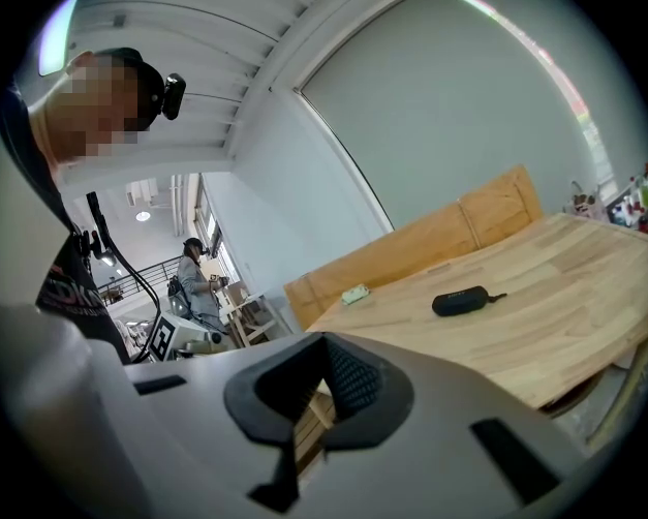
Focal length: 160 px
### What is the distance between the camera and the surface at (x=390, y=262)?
87.2 cm.

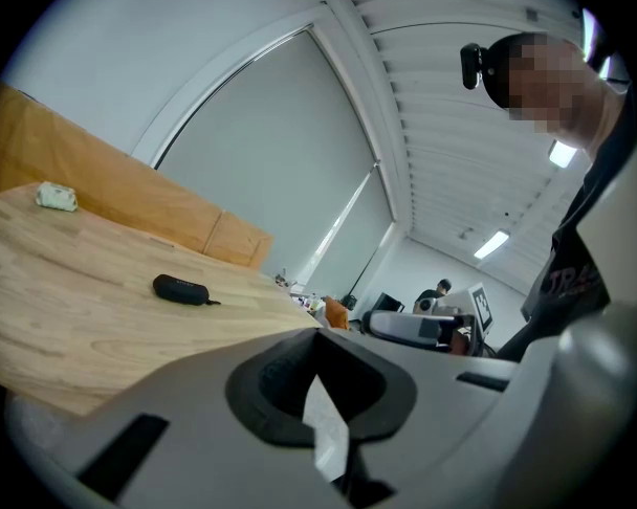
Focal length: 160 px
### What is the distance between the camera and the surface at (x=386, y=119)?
143.9 cm.

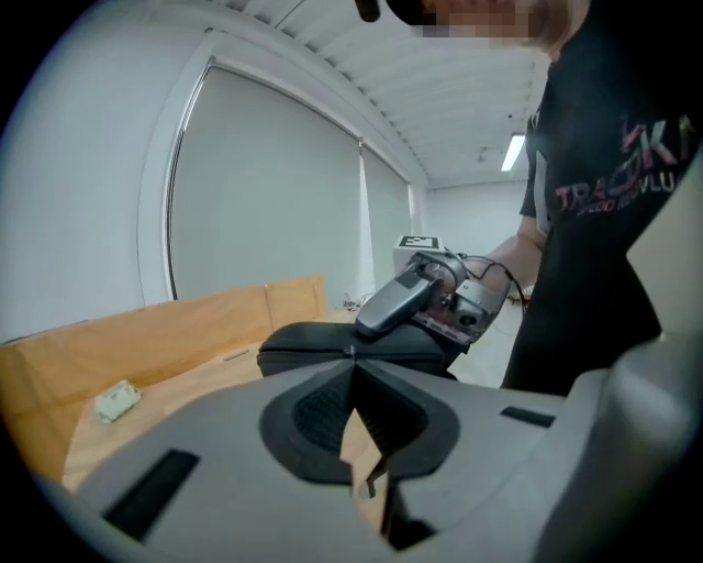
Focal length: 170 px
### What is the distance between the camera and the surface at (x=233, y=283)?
79.3 cm.

